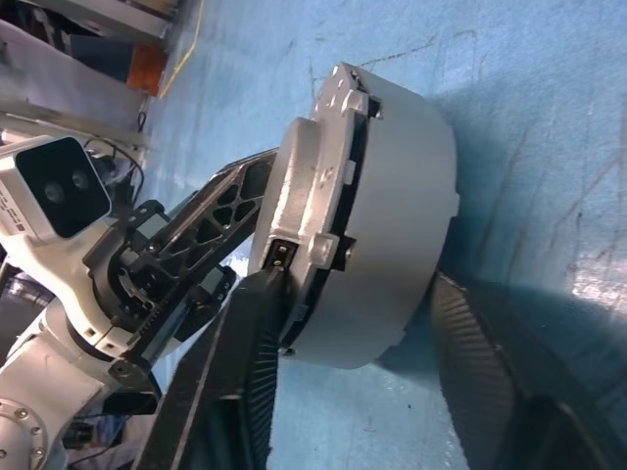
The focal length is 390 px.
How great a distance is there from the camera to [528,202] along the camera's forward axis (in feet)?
0.33

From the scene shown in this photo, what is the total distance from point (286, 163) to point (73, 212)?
116 mm

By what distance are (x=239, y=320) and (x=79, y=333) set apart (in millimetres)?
130

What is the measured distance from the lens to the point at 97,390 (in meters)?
0.20

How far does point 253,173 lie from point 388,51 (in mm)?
86

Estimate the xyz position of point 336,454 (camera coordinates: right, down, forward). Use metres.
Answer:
(0.012, 0.087, 0.155)

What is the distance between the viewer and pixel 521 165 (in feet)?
0.34

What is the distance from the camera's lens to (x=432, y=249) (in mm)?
93

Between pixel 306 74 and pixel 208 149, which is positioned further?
pixel 208 149

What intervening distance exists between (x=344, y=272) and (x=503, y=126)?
6.6 centimetres

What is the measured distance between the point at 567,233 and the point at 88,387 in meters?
0.22

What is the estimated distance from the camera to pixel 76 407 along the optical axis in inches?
7.82

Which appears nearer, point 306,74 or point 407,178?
point 407,178

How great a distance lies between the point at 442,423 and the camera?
0.366ft

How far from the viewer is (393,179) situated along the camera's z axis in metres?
0.09

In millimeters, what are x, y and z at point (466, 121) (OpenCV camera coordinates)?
(51, -37, 125)

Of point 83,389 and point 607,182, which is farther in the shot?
point 83,389

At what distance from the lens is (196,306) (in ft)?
0.60

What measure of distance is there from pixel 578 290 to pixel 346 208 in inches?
2.20

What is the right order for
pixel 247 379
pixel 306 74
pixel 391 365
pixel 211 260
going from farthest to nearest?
pixel 306 74 > pixel 211 260 > pixel 391 365 > pixel 247 379

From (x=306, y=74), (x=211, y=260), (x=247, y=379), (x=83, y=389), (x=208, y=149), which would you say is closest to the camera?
(x=247, y=379)

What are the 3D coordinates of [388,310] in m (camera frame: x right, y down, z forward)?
(0.020, 0.019, 0.098)

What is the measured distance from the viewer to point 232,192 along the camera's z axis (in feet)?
0.48
